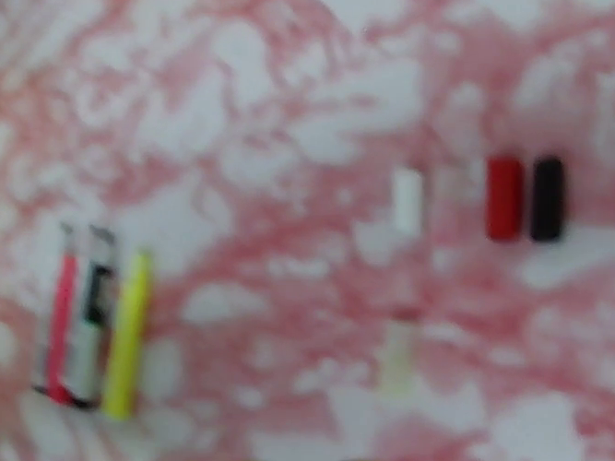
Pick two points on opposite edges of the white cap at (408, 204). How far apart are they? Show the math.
True size ≈ 3.4 cm
Edge pixels: (408, 167), (408, 235)
Size in the image = 235 − 167 = 68 px
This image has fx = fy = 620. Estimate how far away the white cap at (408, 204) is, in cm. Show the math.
Depth = focal length × true size ÷ size in the image = 620 × 3.4 ÷ 68 = 31.0 cm
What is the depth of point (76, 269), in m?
0.444
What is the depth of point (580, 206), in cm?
26.3
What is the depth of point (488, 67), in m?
0.308
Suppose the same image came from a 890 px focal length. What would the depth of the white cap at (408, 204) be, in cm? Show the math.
Depth = focal length × true size ÷ size in the image = 890 × 3.4 ÷ 68 = 44.5 cm
